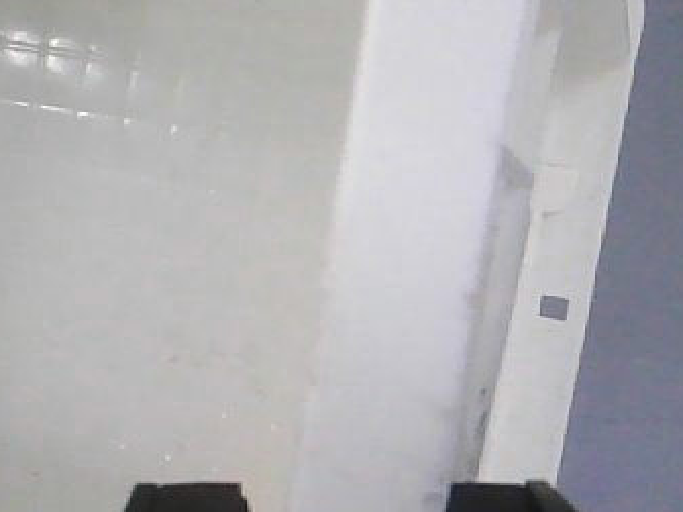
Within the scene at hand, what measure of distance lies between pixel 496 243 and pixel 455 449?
0.019 m

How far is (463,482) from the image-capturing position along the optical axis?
0.337 feet

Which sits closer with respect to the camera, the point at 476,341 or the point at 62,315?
the point at 476,341

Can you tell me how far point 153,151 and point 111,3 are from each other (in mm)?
56

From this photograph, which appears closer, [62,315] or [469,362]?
[469,362]

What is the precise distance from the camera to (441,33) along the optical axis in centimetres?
9.6

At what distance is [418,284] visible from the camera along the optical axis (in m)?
0.093

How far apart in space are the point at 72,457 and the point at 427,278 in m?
0.287

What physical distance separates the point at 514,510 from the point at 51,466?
0.280 metres

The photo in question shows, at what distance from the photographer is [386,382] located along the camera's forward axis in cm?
9.2

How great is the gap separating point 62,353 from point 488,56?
0.285 meters

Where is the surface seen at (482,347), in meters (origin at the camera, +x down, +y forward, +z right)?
(0.009, 0.099, 0.014)

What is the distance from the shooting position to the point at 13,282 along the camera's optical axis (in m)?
0.354

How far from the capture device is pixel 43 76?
0.354m

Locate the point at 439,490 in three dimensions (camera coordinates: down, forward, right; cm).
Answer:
(2.1, 9.1, 0.9)

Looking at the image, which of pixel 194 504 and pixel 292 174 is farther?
pixel 292 174

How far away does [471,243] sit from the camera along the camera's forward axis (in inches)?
3.64

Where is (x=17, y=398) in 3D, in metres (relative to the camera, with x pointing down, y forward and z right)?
(0.050, 0.354, -0.114)

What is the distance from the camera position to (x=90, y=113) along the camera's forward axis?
34.7cm

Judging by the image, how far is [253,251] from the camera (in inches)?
13.33

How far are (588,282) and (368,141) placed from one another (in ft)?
0.627
